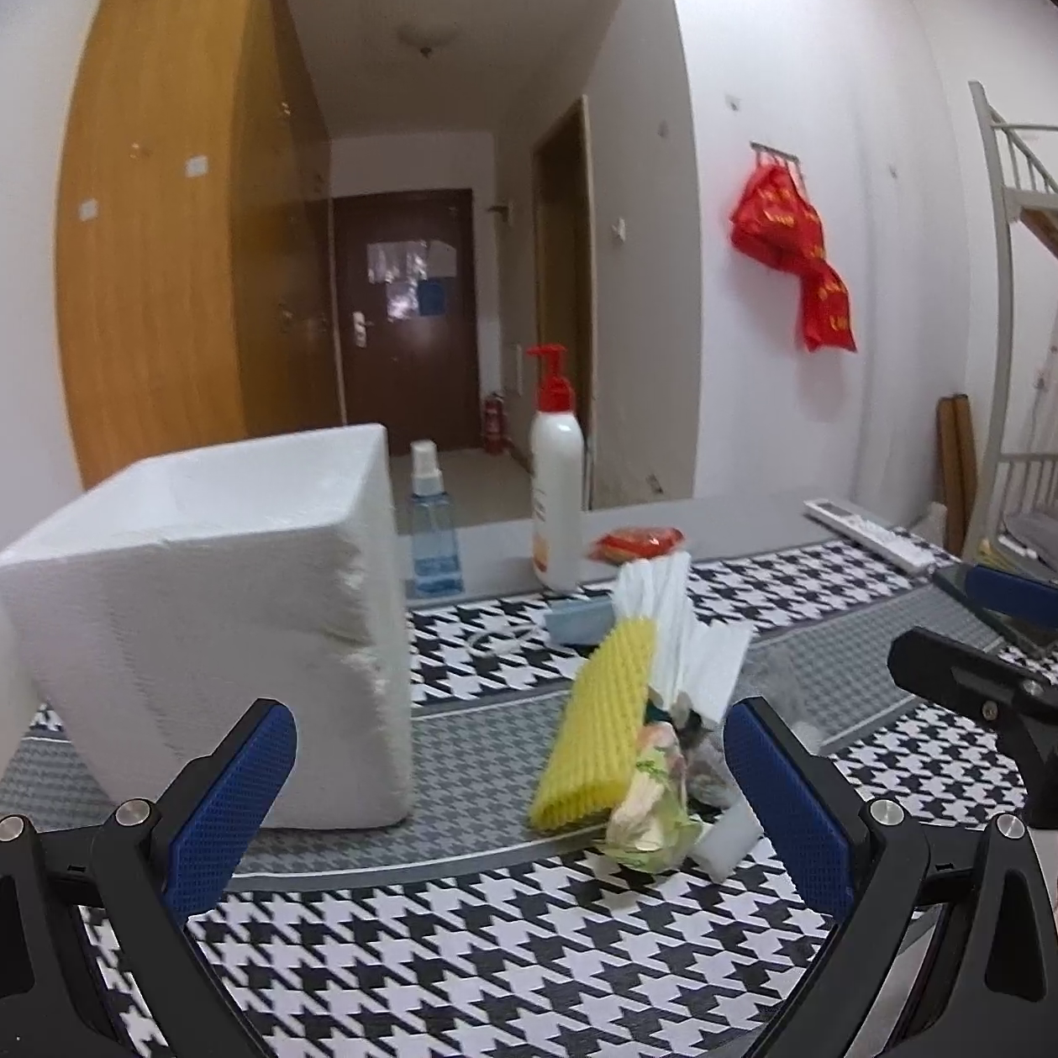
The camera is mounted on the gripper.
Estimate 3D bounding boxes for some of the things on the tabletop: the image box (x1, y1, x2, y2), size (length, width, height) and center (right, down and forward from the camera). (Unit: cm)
- crumpled plastic wrapper: [600, 722, 705, 874], [6.5, 3.8, 4.1], [6.0, 12.8, 20.3] cm
- yellow foam net: [529, 618, 655, 831], [10.7, 4.0, 5.8], [3.9, 10.1, 24.5] cm

